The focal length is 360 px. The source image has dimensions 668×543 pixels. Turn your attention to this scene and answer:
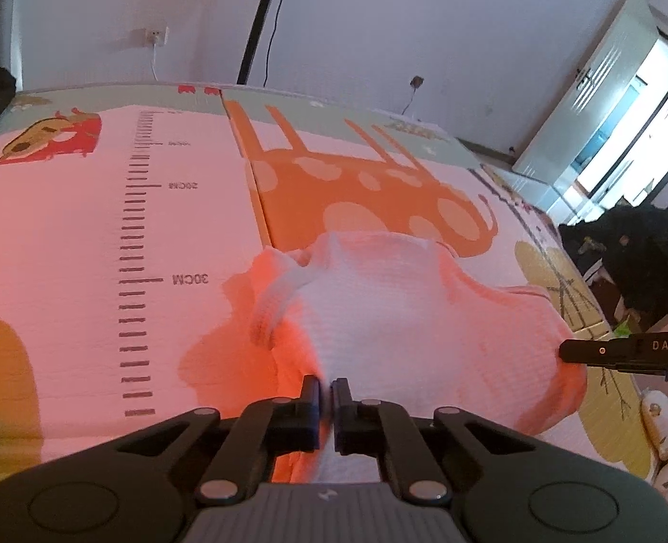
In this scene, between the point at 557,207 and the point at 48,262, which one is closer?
the point at 48,262

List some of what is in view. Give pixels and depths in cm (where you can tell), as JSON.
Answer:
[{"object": "open doorway", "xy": [634, 150]}, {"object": "white waffle-knit garment", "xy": [400, 314]}, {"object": "printed play mat", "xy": [84, 246], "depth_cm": 23.3}]

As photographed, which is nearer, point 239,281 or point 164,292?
point 164,292

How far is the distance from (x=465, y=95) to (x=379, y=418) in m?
2.318

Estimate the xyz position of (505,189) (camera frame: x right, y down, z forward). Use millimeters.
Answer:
(364, -179, 688)

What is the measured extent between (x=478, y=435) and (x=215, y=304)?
214 millimetres

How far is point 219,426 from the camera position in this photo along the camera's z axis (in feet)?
0.275

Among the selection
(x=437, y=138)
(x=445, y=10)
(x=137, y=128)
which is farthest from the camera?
(x=445, y=10)

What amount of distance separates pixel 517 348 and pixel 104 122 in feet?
1.739

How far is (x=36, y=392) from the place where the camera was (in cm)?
15.6

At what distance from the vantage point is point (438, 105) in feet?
6.361

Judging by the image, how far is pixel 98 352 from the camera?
0.193m

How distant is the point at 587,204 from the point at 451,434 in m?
4.801

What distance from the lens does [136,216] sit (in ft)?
0.890

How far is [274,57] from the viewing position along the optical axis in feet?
4.418

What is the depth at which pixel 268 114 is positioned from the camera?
530 millimetres

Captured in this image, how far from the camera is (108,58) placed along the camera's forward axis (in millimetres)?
1042

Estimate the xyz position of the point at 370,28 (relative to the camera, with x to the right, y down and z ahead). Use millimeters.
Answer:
(181, -1159, 1410)
